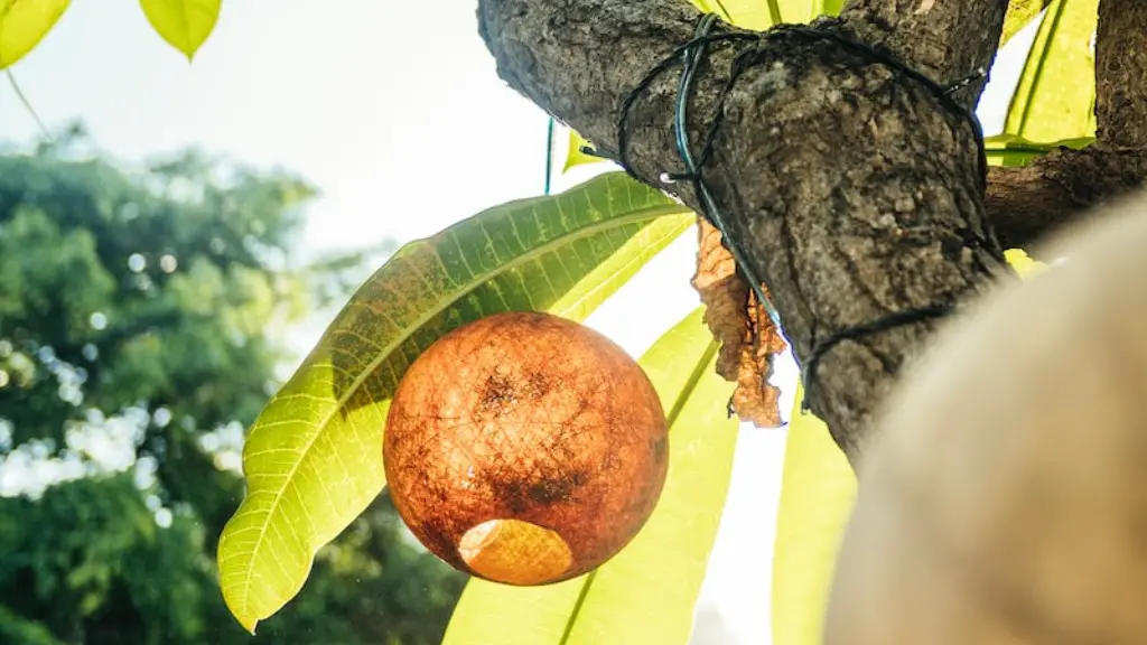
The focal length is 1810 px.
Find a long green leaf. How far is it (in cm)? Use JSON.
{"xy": [390, 334], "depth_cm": 79.9}
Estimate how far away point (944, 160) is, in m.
0.546
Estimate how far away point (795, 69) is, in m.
0.566
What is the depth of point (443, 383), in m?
0.718
